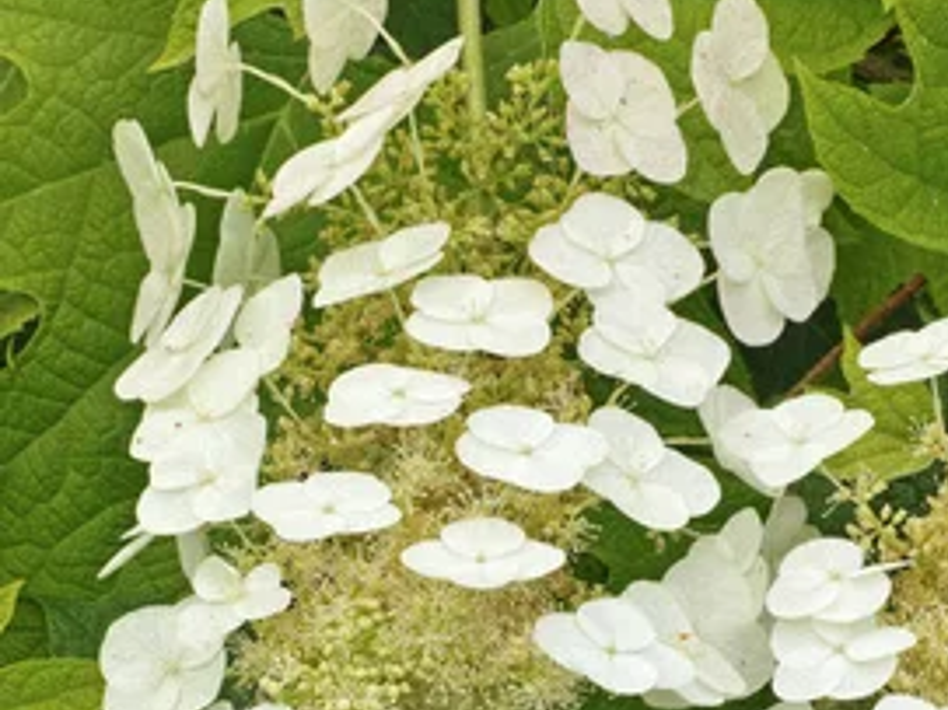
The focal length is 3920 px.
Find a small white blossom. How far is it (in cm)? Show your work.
Location: (155, 229)
Opposite edges: (134, 120), (162, 330)
Span in pixels = sqrt((162 - 134)^2 + (330 - 120)^2) = 212 px
True span: about 3.7 cm
Depth = focal length * true span / span in pixels = 3920 * 3.7 / 212 = 68.4 cm
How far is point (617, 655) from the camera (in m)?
0.63
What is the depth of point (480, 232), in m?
0.66
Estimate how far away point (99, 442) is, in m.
0.74
